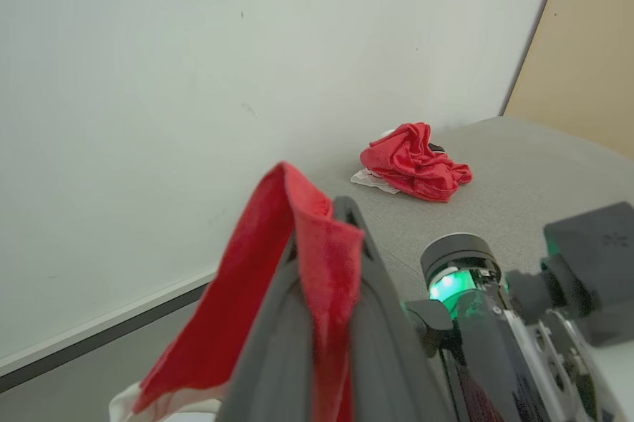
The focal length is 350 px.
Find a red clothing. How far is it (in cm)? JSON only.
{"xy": [417, 170], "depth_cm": 61.5}
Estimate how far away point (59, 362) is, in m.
0.612
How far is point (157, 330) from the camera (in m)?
0.713
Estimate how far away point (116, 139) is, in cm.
53.2
